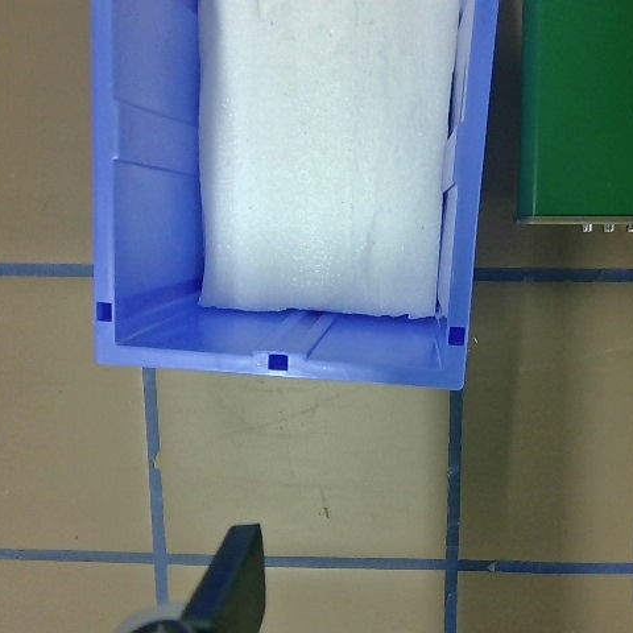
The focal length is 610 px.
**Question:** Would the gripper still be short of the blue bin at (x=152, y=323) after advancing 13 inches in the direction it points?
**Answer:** no

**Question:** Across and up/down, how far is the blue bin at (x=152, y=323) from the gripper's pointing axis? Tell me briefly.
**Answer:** Move 6.3 inches to the left and 1.2 inches up.

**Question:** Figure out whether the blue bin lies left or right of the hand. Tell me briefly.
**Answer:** Left!

